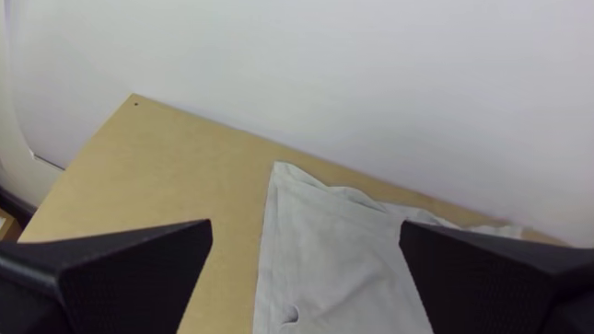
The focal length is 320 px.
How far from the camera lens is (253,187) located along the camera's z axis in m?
0.485

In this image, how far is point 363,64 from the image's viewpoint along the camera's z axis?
47.3 cm

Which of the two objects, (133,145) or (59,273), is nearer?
(59,273)

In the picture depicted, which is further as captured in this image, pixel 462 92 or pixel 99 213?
pixel 462 92

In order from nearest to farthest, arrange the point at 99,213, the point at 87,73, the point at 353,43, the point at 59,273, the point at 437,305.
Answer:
1. the point at 59,273
2. the point at 437,305
3. the point at 99,213
4. the point at 353,43
5. the point at 87,73

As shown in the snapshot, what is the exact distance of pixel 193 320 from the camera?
31.7 cm

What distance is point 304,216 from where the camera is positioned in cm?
47.8

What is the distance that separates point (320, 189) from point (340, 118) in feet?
0.417

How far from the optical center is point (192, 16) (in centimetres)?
43.7

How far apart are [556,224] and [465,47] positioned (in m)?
0.694

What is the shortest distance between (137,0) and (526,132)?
75.8 cm

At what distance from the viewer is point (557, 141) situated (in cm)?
52.0

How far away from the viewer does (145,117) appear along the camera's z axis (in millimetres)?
501

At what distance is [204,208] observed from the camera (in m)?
0.427

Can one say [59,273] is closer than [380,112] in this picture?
Yes

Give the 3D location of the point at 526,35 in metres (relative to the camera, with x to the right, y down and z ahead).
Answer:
(0.380, -0.213, 0.392)

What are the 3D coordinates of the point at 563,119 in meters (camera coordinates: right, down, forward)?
(0.551, -0.089, 0.483)

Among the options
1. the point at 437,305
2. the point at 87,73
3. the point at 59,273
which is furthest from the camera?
the point at 87,73

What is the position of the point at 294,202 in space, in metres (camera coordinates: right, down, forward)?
(-0.004, 0.055, 0.489)

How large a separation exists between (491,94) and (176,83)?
55.8 centimetres

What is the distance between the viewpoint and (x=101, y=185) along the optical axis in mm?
386

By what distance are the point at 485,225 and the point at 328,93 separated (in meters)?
0.461

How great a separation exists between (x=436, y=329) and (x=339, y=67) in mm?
451
